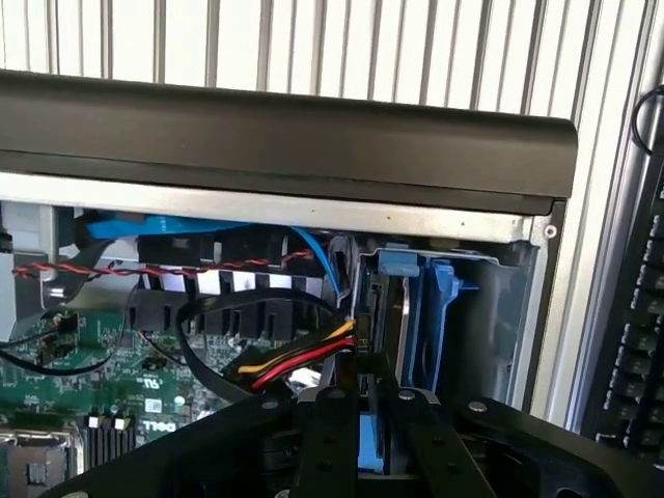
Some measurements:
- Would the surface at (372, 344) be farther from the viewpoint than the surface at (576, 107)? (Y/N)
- N
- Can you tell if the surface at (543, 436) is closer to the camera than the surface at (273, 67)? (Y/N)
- Y
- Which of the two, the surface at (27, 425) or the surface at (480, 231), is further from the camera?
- the surface at (27, 425)
